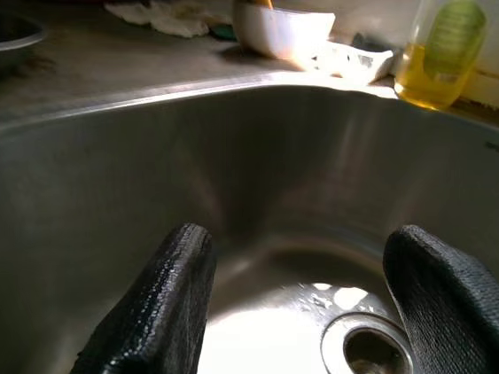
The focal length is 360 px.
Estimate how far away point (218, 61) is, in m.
0.40
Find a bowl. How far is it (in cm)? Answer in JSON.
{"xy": [277, 33], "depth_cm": 41.7}
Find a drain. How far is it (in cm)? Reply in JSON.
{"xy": [368, 356], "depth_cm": 36.6}
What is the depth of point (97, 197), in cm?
26.7
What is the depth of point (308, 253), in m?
0.45
